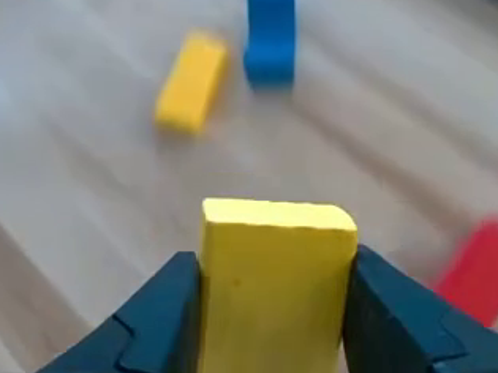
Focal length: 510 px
Query: Picture a shutter sliding down over the image from the top. Which gets covered first: the blue block at column 271, row 49 or the red block at column 495, row 261? Format: JSON
Result: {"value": "the blue block"}
Query: If sunlight bounced off a mirror at the yellow block at column 190, row 92 and landed on the red block at column 495, row 261, which way in the frame would the reflected light travel, left or right? Format: JSON
Result: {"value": "right"}
Query: Scanning the photo from the right edge inward, does the red block at column 495, row 261 show up later than the blue block at column 271, row 49? Format: JSON
Result: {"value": "no"}
Query: If the yellow block at column 190, row 92 slides left in the image, does the sideways gap between it and the blue block at column 271, row 49 get smaller? Format: JSON
Result: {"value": "no"}
